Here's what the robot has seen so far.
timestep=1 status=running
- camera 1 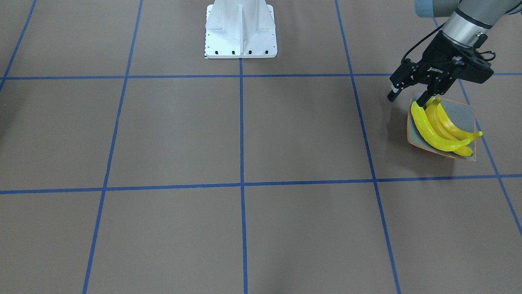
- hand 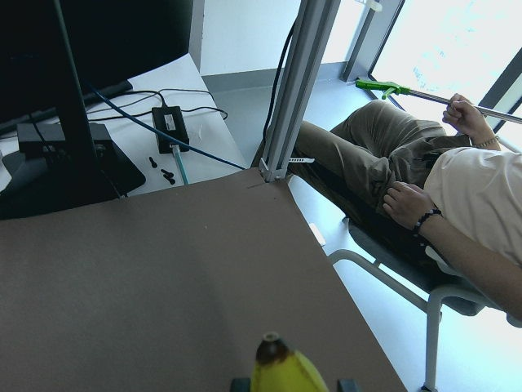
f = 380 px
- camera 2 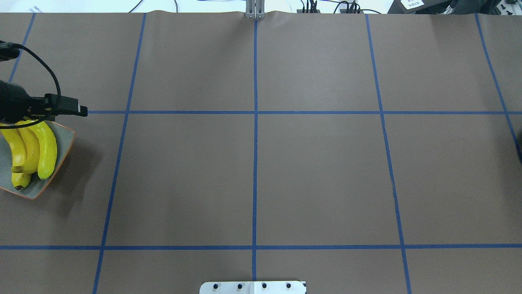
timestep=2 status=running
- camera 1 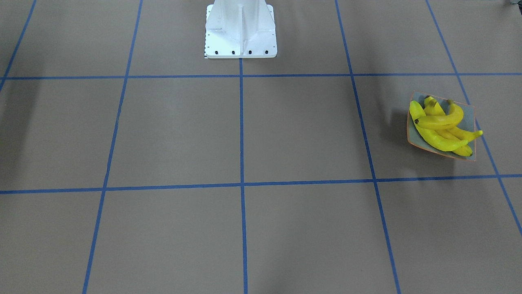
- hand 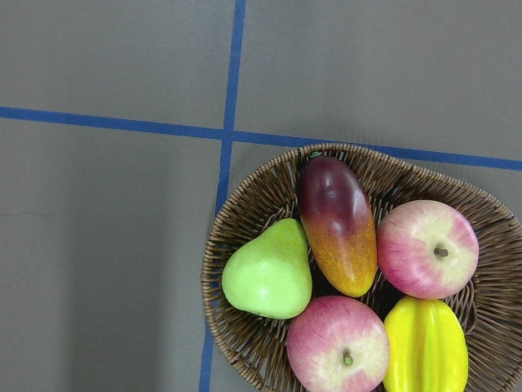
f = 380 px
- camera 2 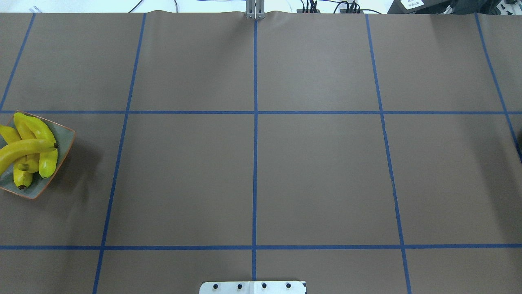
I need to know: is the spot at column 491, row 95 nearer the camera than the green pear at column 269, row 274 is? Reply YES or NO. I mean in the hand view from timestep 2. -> NO.
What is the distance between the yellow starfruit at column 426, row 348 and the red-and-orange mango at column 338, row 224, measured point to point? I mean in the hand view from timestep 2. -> The distance of the yellow starfruit at column 426, row 348 from the red-and-orange mango at column 338, row 224 is about 12.9 cm.
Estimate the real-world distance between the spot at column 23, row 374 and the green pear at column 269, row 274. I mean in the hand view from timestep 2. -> The Euclidean distance from the spot at column 23, row 374 to the green pear at column 269, row 274 measures 25.5 cm.
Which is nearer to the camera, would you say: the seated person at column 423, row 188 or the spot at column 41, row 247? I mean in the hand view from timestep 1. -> Of the spot at column 41, row 247 and the seated person at column 423, row 188, the one nearer the lens is the spot at column 41, row 247.
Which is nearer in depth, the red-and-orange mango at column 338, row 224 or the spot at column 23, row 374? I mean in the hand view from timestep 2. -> Of the red-and-orange mango at column 338, row 224 and the spot at column 23, row 374, the lower depth value goes to the red-and-orange mango at column 338, row 224.
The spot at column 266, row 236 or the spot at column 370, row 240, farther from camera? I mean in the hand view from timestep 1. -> Between the spot at column 266, row 236 and the spot at column 370, row 240, the more distant from the lens is the spot at column 370, row 240.
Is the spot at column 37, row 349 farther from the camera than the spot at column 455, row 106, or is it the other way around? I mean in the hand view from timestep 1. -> Seen from the camera, of the spot at column 37, row 349 and the spot at column 455, row 106 the further one is the spot at column 455, row 106.
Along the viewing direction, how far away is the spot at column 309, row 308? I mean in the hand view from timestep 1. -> The distance from the camera to the spot at column 309, row 308 is 46.0 cm.
